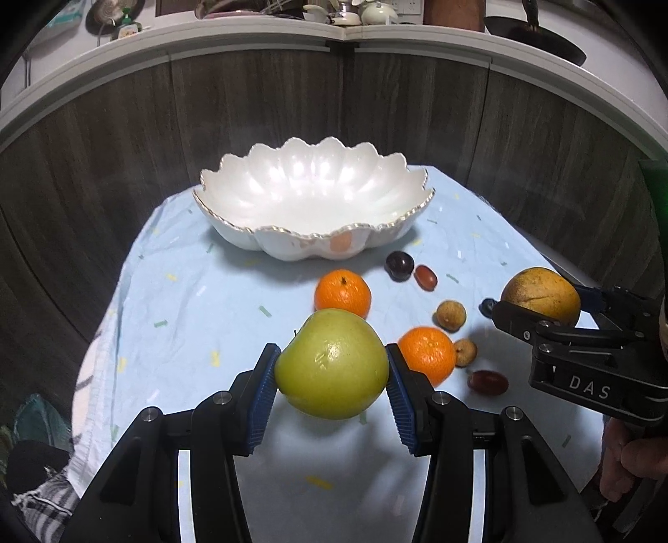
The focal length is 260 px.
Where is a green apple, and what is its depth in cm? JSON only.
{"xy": [332, 370], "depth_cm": 8.5}
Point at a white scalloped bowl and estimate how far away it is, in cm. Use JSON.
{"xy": [297, 200], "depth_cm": 34.6}
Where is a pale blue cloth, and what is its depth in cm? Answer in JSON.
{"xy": [196, 308], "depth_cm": 20.9}
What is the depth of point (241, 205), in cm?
31.4
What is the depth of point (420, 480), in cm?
11.7
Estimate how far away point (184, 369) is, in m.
0.167
